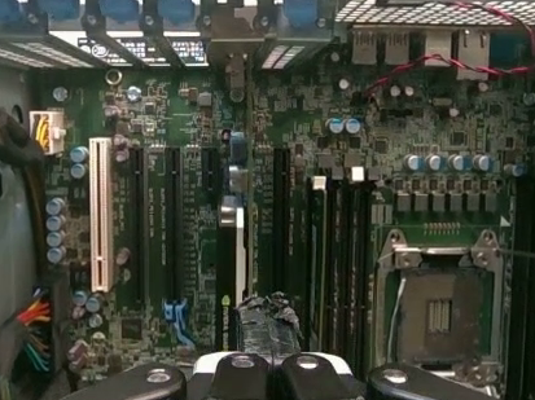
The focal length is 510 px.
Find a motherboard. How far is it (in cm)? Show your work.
Pixel: (211, 185)
Edges: (47, 209), (514, 209)
Size in the image = 514 - 47 = 467 px
Physical size ~ 27.1 cm
Depth = focal length * physical size / size in the image = 510 * 27.1 / 467 = 29.6 cm
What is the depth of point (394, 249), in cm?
29.7
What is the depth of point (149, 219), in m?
0.294
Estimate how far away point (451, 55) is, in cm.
26.7
